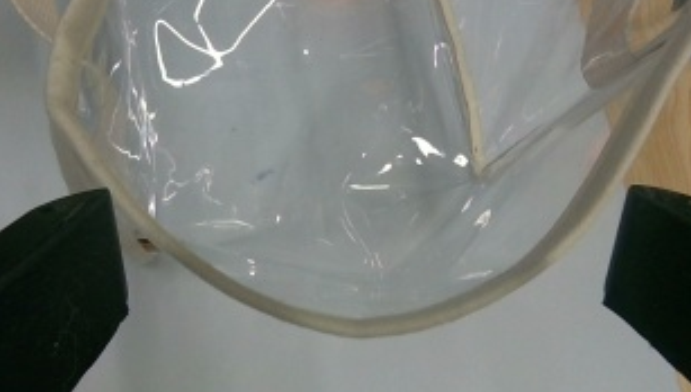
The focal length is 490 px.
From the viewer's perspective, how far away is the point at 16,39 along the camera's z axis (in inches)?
12.55

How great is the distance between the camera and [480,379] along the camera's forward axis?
31.8cm

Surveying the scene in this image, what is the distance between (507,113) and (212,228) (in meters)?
0.22

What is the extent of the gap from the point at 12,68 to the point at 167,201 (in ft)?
0.44

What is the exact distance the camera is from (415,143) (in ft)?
1.11

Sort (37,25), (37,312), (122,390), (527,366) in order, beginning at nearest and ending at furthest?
(37,312) → (37,25) → (122,390) → (527,366)

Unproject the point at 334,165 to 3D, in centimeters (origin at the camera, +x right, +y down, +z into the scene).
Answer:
(-0.8, -2.0, 33.0)

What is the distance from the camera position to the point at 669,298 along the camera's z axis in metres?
0.08

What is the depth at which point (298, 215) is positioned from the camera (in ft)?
1.05

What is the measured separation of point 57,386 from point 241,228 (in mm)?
251

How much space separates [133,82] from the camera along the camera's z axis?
0.32 meters

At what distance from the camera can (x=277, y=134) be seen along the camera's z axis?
0.33m

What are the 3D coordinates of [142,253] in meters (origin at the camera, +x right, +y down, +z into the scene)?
(-0.120, 0.034, 0.286)

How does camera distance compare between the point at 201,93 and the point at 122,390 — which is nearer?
the point at 122,390

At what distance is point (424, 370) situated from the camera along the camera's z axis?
315mm

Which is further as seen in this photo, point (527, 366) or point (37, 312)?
point (527, 366)

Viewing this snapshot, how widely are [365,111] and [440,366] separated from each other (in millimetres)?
176

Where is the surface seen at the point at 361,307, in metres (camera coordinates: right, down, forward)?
(0.010, 0.073, 0.316)

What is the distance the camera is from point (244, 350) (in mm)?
302

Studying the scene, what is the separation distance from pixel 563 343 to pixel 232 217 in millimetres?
237

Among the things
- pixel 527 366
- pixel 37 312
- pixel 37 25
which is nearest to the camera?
pixel 37 312

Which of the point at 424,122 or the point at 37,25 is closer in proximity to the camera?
the point at 37,25

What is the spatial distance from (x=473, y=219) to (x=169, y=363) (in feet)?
0.72
